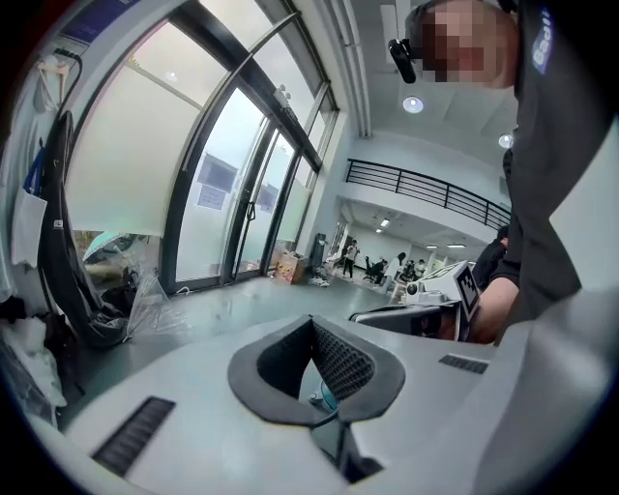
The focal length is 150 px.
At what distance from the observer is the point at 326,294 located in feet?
9.043

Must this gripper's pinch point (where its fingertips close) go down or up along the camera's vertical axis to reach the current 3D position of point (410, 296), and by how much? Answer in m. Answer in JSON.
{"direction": "down", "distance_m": 0.025}

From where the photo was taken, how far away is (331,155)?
3242 mm

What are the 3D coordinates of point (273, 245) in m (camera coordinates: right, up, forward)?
(-0.673, 0.007, 2.584)

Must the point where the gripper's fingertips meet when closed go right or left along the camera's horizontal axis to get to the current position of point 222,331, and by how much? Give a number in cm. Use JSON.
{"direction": "left", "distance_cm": 79.0}

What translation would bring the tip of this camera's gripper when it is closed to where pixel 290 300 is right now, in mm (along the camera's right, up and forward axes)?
(-308, -771, 1998)

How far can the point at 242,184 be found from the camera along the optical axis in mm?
1661

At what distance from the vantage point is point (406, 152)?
361.5 centimetres

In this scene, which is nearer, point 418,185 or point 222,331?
point 222,331

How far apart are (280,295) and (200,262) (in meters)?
1.200

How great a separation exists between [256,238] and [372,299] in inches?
115.85

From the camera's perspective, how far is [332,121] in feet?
10.445

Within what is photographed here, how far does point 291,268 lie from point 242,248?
1058 millimetres

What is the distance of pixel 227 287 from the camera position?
181.3cm

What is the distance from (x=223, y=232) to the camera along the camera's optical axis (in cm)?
167.0

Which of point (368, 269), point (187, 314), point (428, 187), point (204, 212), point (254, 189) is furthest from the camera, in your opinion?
point (368, 269)

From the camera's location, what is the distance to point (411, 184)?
357.7 centimetres

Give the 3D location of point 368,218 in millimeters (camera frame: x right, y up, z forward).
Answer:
(2236, 1073, 5439)

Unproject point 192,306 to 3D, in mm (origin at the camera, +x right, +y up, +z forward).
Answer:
(-1193, -626, 1185)

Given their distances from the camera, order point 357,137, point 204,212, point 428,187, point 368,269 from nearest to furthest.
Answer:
point 204,212
point 428,187
point 357,137
point 368,269

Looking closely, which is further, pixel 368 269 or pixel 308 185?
pixel 368 269

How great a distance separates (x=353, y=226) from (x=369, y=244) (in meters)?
1.084

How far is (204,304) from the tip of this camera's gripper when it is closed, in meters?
1.757

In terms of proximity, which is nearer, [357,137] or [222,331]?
[222,331]

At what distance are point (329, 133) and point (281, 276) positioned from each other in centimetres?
366.3

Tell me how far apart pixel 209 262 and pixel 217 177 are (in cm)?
100.6

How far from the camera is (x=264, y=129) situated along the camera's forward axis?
159.9 centimetres
